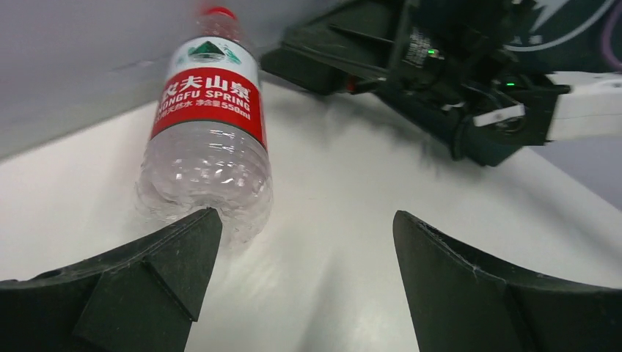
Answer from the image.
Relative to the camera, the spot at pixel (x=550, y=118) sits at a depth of 29.2 cm.
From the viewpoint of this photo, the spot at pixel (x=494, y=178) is 42.9 cm away.
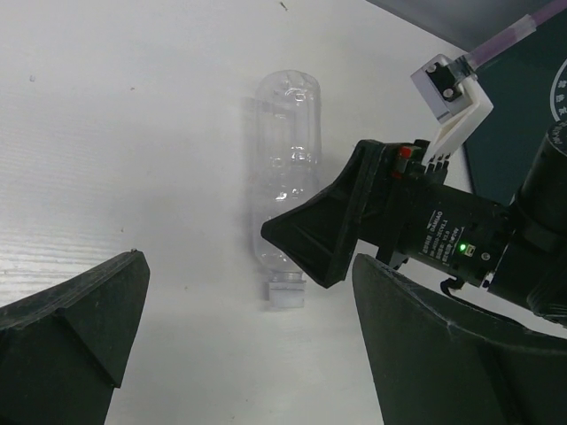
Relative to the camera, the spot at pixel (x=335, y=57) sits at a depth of 48.3 cm.
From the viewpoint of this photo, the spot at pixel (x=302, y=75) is 44.2 cm away.
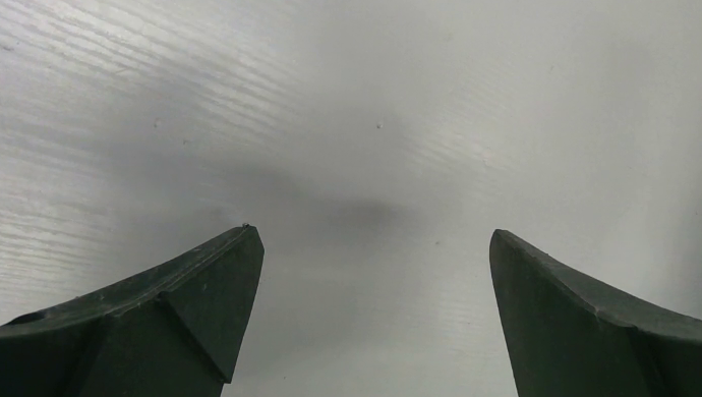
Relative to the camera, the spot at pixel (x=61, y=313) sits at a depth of 8.1 cm.
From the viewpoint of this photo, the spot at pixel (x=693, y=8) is 26.9 cm away.
